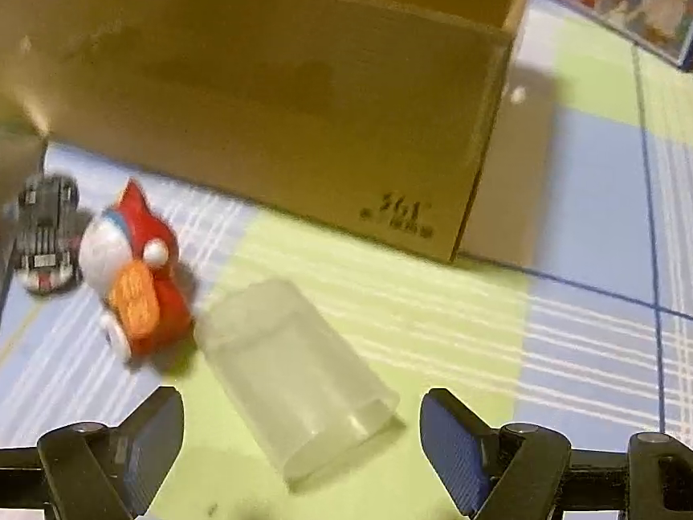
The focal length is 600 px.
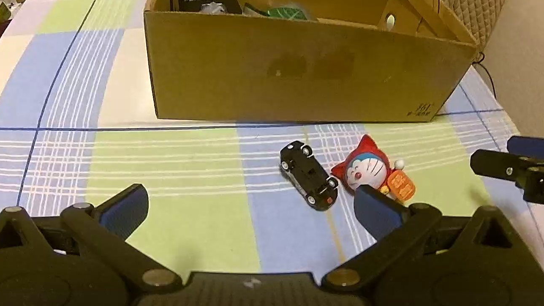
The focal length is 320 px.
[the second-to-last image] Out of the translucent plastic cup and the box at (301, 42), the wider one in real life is the box.
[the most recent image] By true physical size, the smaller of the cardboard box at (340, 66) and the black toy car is the black toy car.
